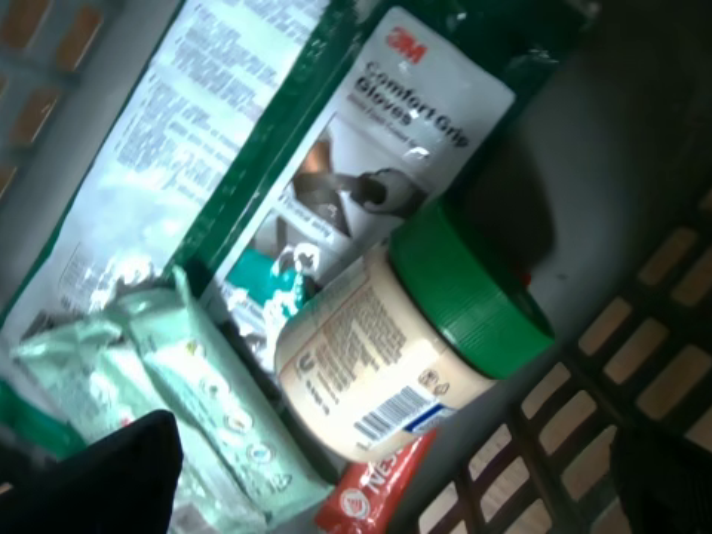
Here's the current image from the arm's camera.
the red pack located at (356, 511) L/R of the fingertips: Left.
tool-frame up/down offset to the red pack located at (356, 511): 0.133 m down.
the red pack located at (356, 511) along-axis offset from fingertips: 0.084 m.
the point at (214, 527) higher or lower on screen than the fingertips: Lower.
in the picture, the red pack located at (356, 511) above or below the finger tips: Below.
